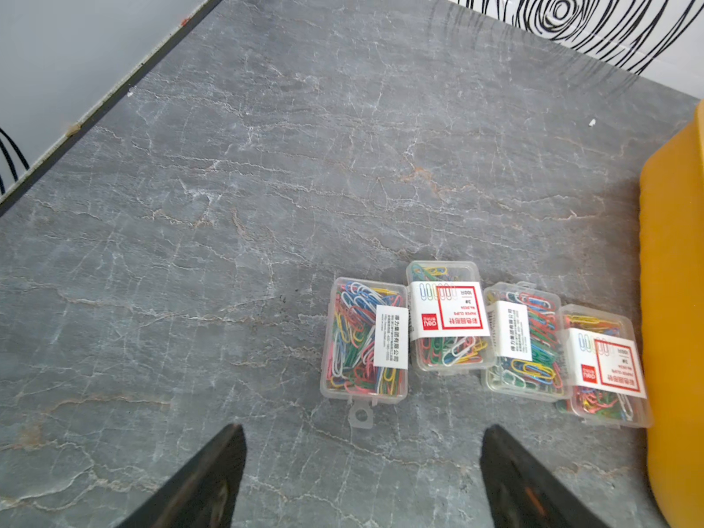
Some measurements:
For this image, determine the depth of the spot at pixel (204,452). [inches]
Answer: 3.1 inches
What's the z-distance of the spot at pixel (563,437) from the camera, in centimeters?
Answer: 19.1 centimeters
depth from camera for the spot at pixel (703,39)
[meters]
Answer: 0.362 meters
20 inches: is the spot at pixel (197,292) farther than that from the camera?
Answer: no
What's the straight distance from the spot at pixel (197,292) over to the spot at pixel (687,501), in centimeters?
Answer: 30.9 centimeters
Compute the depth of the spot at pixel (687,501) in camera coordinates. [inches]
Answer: 6.0 inches
